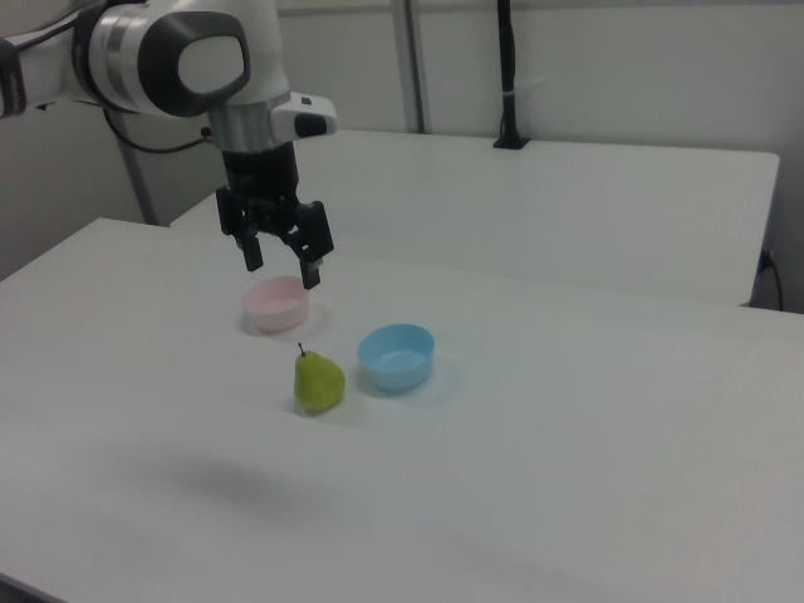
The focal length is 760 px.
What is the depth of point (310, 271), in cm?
84.9
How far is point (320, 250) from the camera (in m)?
0.828
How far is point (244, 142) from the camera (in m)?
0.766
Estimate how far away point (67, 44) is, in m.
0.699
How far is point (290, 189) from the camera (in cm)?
81.6
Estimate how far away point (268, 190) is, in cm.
80.0
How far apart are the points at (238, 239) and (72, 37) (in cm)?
28.1
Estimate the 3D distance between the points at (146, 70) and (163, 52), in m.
0.022
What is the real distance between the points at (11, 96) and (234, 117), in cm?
19.5
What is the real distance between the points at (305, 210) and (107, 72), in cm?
23.0
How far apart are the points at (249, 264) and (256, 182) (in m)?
0.141
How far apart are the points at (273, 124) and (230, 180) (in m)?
0.085
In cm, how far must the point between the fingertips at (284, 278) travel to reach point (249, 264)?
4.8
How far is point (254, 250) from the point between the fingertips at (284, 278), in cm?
5.1
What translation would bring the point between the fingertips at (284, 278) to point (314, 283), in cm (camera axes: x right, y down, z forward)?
4.0, 0.7, -4.0
